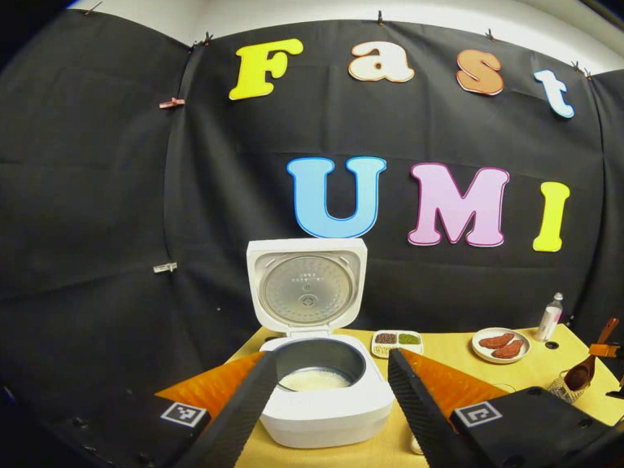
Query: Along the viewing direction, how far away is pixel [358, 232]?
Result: 84.6 cm
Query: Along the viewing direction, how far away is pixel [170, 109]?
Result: 84.1 cm
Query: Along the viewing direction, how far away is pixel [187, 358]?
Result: 92.9 cm
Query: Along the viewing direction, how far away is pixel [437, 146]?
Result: 73.4 cm
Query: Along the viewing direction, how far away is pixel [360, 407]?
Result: 29.1 cm
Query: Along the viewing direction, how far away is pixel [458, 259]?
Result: 77.0 cm
